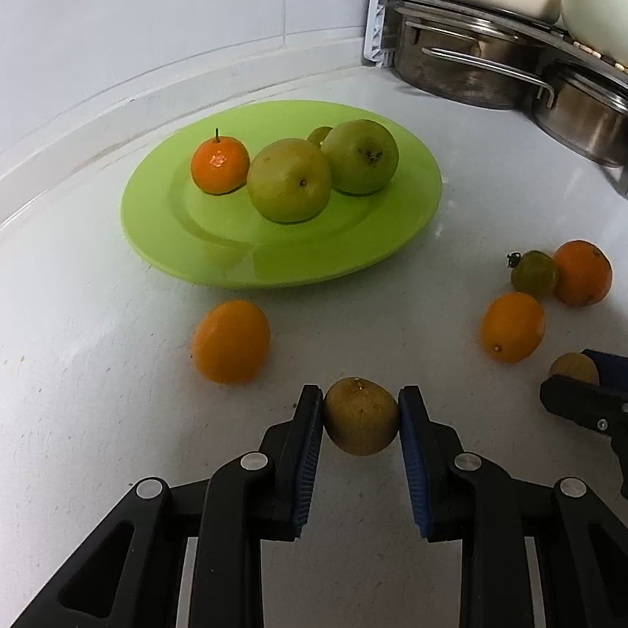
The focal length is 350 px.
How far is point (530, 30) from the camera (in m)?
0.250
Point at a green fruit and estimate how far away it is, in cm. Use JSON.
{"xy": [535, 274], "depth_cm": 17.7}
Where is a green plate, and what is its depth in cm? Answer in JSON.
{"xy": [227, 256], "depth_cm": 17.5}
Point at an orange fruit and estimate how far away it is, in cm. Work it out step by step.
Location: (231, 342)
Endpoints: (230, 300), (230, 385)
Size in the image = 385 - 300 = 85 px
Real size: about 3.5 cm
Depth = focal length * real size / size in the image = 350 * 3.5 / 85 = 14.4 cm
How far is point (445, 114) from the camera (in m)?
0.341
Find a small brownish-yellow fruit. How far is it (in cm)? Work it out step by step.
Location: (362, 414)
Endpoints: (361, 377), (361, 456)
Size in the image = 456 - 377 = 79 px
Real size: about 2.6 cm
Depth = focal length * real size / size in the image = 350 * 2.6 / 79 = 11.5 cm
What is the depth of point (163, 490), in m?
0.063
